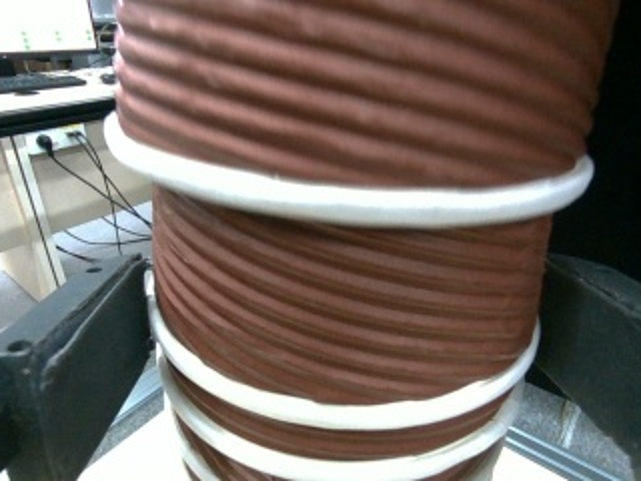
### please estimate depth for the surface at <595, 353>
7.3 cm

### please estimate depth for the surface at <117, 173>
142.1 cm

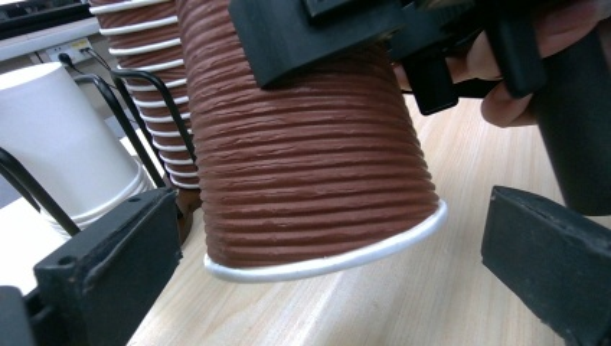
### please estimate depth for the surface at <209, 297>
21.3 cm

### please estimate depth for the surface at <339, 28>
6.5 cm

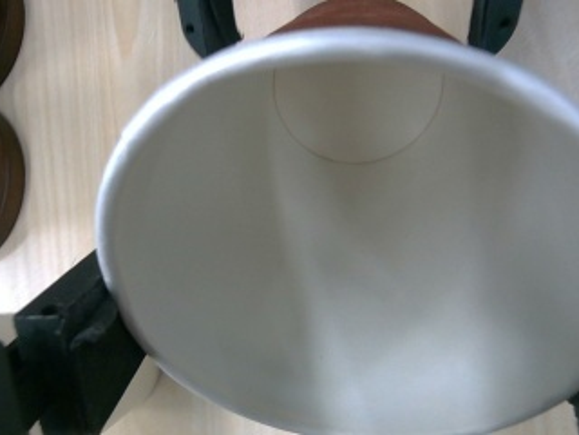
### please estimate depth for the surface at <398, 260>
9.2 cm

### please estimate depth for the surface at <317, 370>
8.1 cm

